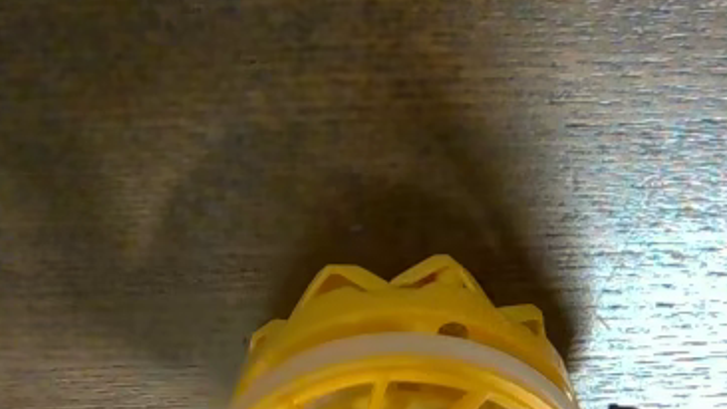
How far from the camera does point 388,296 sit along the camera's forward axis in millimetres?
86

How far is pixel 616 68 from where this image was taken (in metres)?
0.08

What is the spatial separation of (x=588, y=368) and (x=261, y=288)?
54 mm

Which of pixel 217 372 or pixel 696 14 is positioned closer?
pixel 696 14

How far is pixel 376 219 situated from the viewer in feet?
0.30

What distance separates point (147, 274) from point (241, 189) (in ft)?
0.07

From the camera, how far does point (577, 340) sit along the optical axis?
0.331 ft

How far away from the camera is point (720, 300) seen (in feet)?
0.31

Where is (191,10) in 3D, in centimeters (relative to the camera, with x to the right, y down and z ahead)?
(-2.1, -2.4, 8.1)

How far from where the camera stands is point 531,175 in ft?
0.29

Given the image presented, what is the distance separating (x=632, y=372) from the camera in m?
0.10

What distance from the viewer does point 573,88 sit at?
0.08 m

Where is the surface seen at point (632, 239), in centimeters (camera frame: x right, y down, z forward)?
(3.9, 0.5, 9.2)

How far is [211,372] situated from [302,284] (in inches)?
0.95

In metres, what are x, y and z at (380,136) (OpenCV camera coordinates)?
(0.002, -0.009, 0.087)

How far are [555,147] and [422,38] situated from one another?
0.02 m

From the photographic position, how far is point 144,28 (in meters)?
0.08

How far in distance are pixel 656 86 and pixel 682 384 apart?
2.06 inches

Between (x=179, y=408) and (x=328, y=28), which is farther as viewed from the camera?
(x=179, y=408)

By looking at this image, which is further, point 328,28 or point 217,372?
point 217,372
